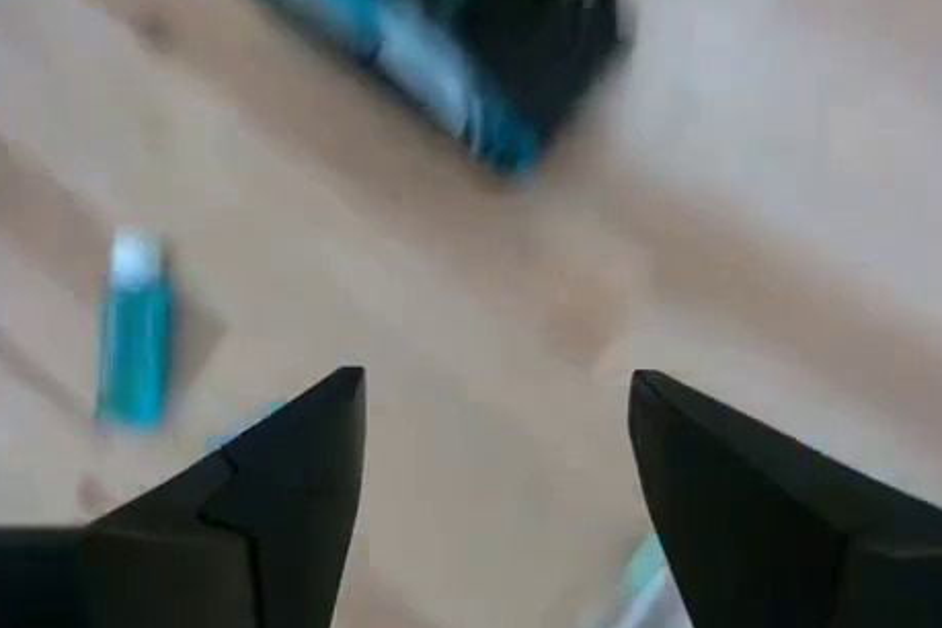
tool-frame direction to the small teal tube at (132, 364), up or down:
down
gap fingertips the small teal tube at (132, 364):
26.1 centimeters
